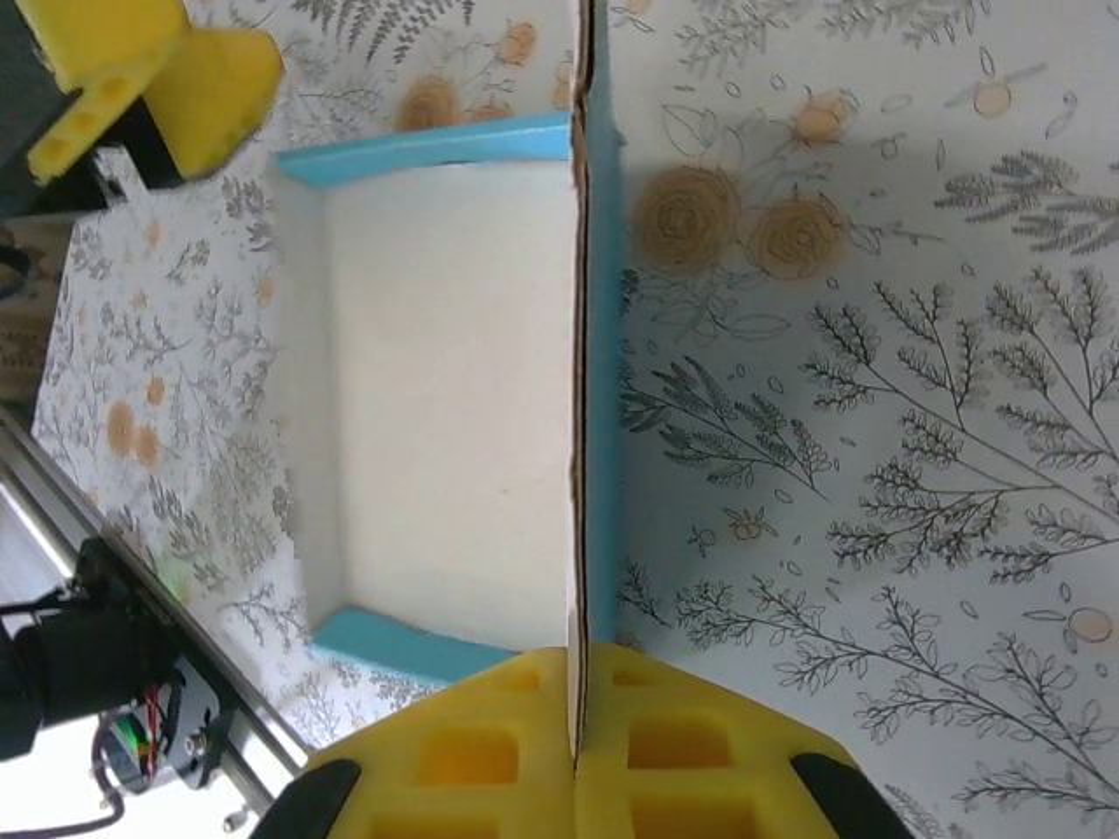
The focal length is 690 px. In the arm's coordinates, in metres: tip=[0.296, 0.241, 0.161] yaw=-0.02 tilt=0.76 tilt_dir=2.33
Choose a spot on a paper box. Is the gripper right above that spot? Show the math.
Paper box: pixel (451, 257)
Going straight down, the gripper lands at: (826, 554)
Gap right in the picture: about -0.120 m
Gap up in the picture: about 0.108 m
Picture right, in the arm's axes = (cos(yaw), sin(yaw)) = (cos(-0.02), sin(-0.02)) = (1.000, -0.020)
Picture up, in the arm's axes = (-sin(yaw), cos(yaw)) = (0.020, 1.000)
Move = gap right * picture right + gap up * picture up = -0.120 * (1.000, -0.020) + 0.108 * (0.020, 1.000) = (-0.118, 0.110) m
Target = tip + move = (0.296, 0.241) + (-0.118, 0.110) = (0.178, 0.351) m
Distance to move = sqrt((-0.118)^2 + 0.110^2) = 0.161 m
Lined up (within 0.02 m)? 0.161 >= 0.02, so no
